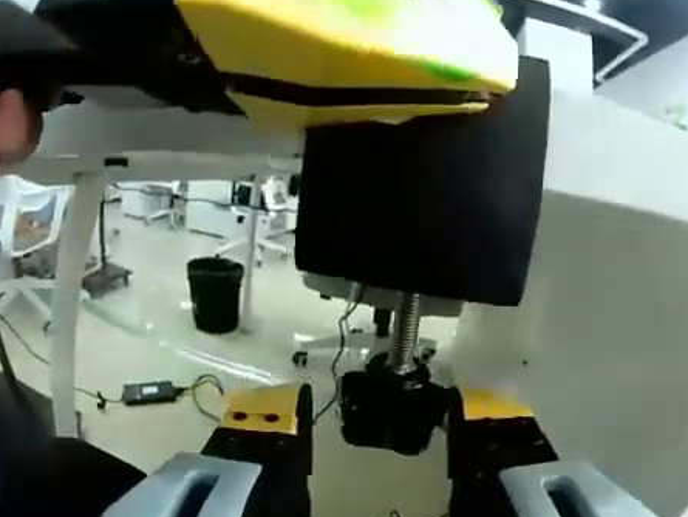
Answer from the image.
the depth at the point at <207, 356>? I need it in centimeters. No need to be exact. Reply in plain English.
The z-distance from the camera to the point at <207, 356> is 110 centimetres.

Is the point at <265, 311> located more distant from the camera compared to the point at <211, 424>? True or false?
True.

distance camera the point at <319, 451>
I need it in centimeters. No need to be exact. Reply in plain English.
The point at <319, 451> lies at roughly 77 centimetres from the camera.

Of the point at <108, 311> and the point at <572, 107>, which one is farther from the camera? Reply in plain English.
Of the pair the point at <572, 107> and the point at <108, 311>, the one farther out is the point at <108, 311>.

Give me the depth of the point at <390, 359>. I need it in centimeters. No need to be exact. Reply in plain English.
The camera sees the point at <390, 359> at a depth of 10 centimetres.

